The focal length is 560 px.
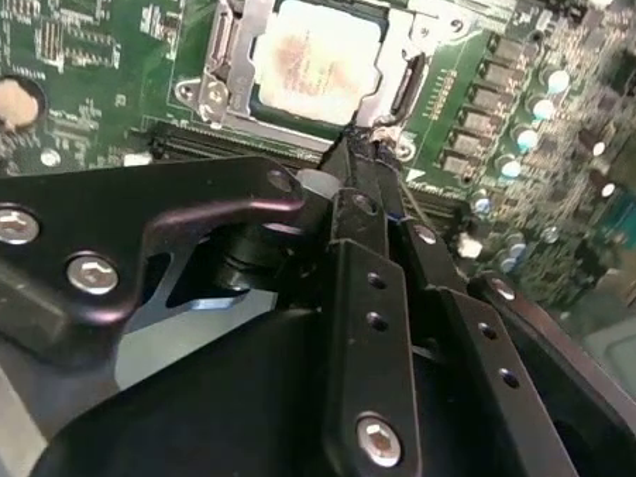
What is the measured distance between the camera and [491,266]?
27.4cm

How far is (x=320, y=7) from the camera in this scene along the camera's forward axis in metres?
0.20

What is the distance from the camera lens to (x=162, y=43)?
0.695ft

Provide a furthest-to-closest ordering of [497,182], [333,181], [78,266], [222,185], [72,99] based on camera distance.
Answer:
1. [497,182]
2. [72,99]
3. [333,181]
4. [222,185]
5. [78,266]

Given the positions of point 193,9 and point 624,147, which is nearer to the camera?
point 193,9

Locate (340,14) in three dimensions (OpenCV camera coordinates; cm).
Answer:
(0.8, -8.1, 19.7)

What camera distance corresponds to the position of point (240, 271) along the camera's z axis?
4.26 inches

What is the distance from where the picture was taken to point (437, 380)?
8.8 cm

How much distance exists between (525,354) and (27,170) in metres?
0.22

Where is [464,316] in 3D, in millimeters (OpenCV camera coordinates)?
(25, 13, 95)

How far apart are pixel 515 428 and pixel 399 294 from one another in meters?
0.03

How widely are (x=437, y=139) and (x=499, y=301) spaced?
13.5 cm

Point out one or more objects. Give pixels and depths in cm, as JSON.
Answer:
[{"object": "cpu cover", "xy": [233, 38], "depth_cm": 20.5}]

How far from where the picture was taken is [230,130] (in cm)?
23.3

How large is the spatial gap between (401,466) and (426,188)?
0.20 metres

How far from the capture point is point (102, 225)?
0.08m

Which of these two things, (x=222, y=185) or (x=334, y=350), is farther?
(x=222, y=185)

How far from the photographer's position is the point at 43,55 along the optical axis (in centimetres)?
21.5
